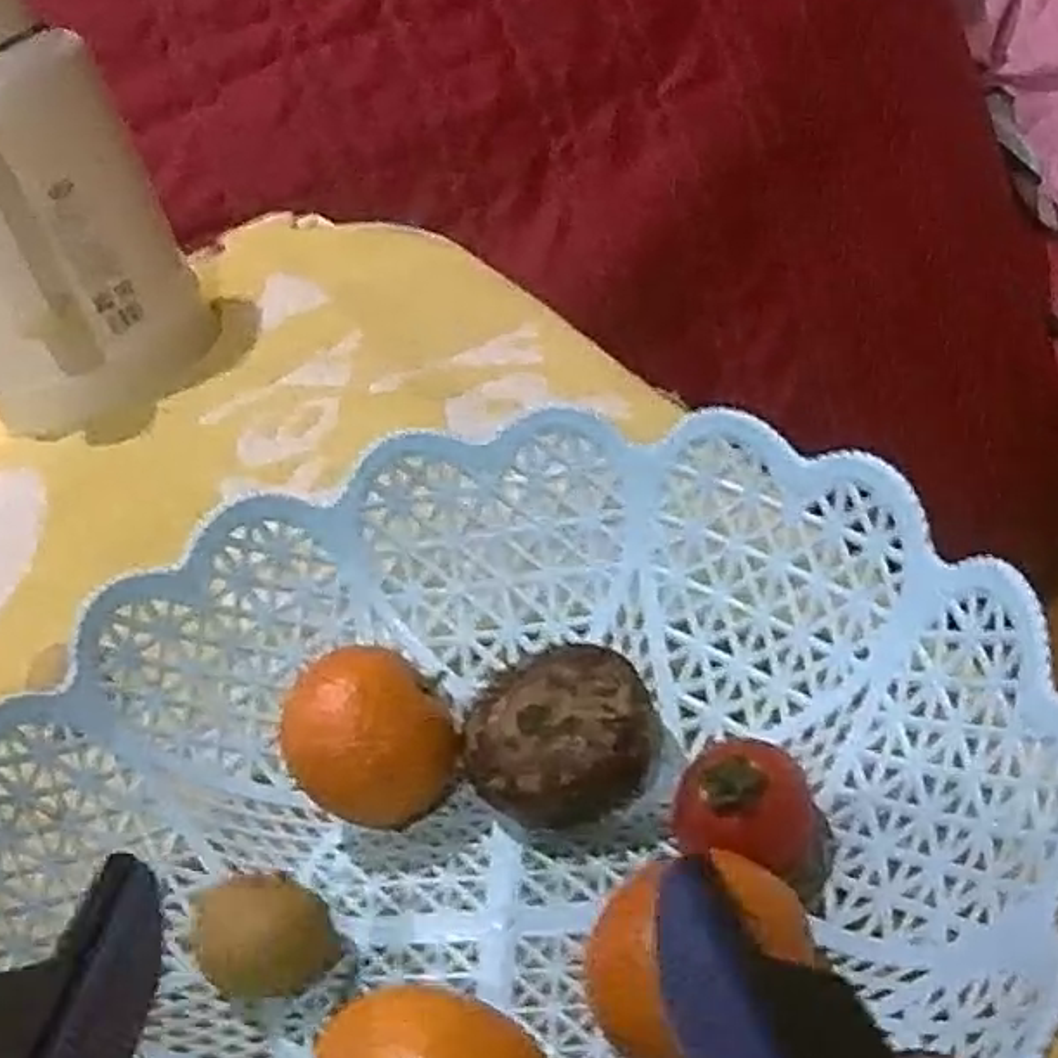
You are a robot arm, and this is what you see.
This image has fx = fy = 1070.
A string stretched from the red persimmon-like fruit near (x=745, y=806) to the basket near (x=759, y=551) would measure 7 cm.
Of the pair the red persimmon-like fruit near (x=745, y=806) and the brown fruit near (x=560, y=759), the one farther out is the brown fruit.
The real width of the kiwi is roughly 3 cm.
